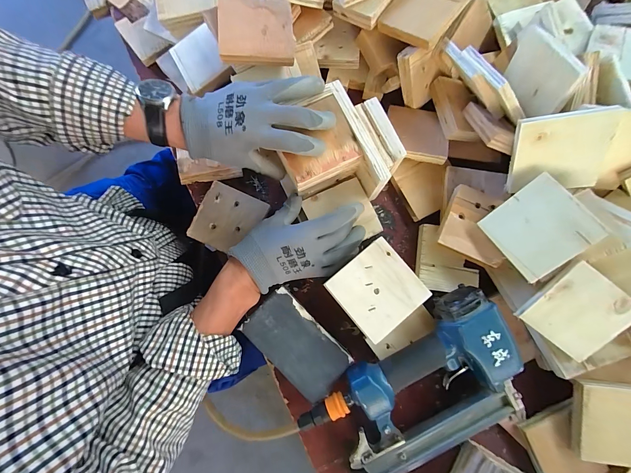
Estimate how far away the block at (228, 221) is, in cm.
40.7
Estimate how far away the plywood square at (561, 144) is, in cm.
32.7
